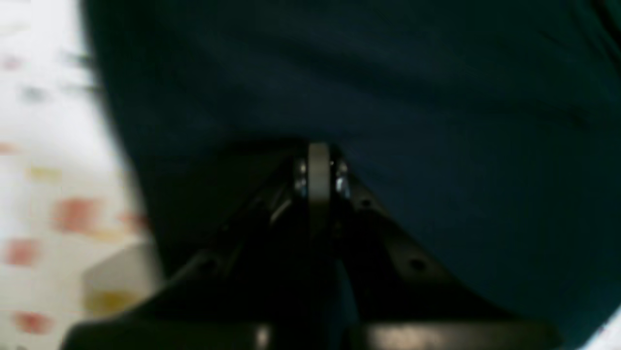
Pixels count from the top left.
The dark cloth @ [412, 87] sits 13.4 cm from the camera.
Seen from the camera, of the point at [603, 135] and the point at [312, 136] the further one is the point at [603, 135].
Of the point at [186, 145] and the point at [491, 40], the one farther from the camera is the point at [491, 40].
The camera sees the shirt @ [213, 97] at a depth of 11.5 cm.
